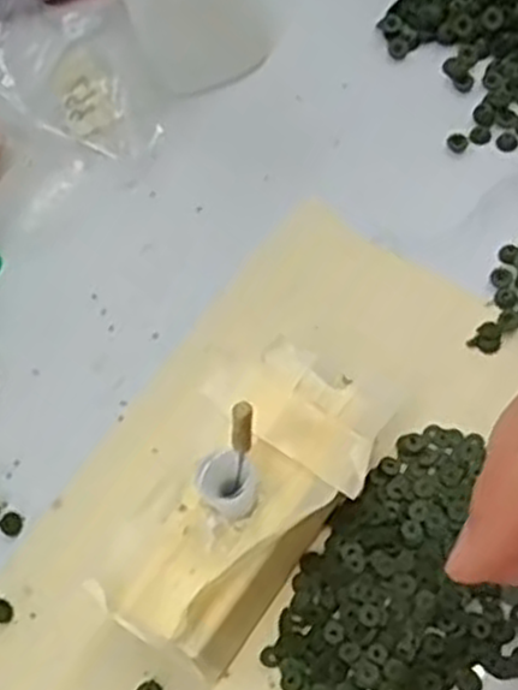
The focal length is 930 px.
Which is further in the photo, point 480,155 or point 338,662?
point 480,155

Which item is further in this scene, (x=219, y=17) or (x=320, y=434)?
(x=219, y=17)

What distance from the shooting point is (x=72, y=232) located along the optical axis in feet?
1.06

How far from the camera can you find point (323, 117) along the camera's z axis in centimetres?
33.0

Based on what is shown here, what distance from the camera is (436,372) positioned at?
0.28 meters

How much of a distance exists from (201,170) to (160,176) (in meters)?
0.01

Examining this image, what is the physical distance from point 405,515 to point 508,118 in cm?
14.5

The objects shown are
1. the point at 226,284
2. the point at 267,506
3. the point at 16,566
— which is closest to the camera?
the point at 267,506

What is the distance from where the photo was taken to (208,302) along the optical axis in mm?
304

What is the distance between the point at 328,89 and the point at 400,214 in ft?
0.19

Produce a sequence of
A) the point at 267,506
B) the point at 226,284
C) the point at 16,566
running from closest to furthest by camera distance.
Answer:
the point at 267,506
the point at 16,566
the point at 226,284

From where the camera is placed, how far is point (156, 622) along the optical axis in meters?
0.23

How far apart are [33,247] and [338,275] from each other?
0.10 metres

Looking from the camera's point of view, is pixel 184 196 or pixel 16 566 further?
pixel 184 196

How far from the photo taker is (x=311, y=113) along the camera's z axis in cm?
33.1

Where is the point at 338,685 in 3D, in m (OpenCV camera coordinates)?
(0.021, 0.090, 0.238)

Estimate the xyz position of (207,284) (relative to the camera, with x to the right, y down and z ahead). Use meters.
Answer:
(-0.016, -0.019, 0.307)

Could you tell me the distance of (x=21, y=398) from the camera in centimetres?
29.7

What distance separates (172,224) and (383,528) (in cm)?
12.7

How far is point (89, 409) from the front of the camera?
293 millimetres

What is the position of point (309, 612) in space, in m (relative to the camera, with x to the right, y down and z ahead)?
(0.014, 0.073, 0.248)

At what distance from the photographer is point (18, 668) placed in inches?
10.12

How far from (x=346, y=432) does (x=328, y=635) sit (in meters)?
0.06
